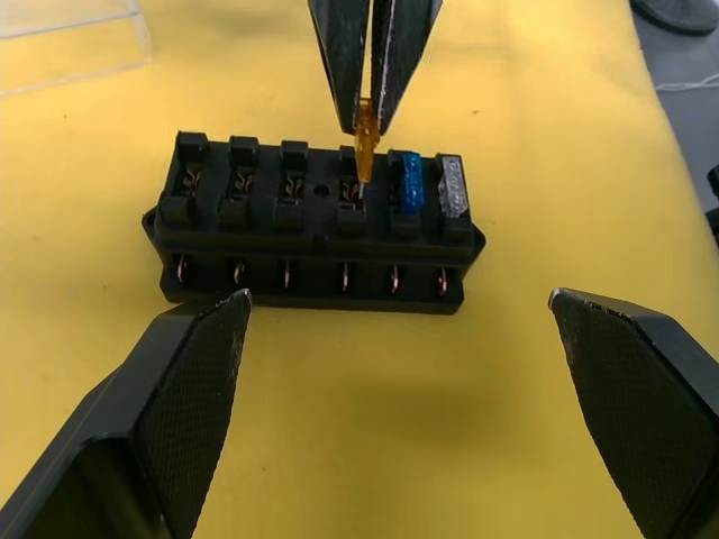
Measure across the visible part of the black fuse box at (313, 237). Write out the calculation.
Real size: about 5.0 cm
Endpoints: (310, 308), (317, 150)
Size in pixels = sqrt((317 - 310)^2 + (308 - 150)^2) = 158 px
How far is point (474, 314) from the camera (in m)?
0.145
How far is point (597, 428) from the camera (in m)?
0.084
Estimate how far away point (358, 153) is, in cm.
12.3
